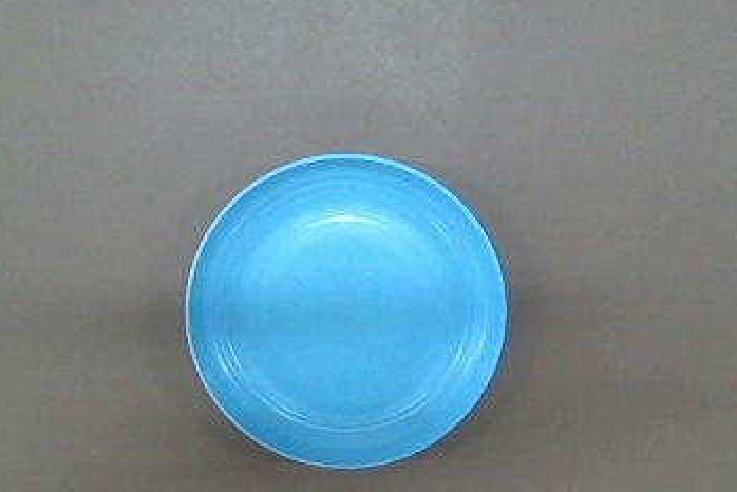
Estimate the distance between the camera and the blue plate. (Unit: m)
0.524 m
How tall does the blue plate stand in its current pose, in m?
0.021 m
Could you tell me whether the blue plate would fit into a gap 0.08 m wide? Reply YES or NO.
NO
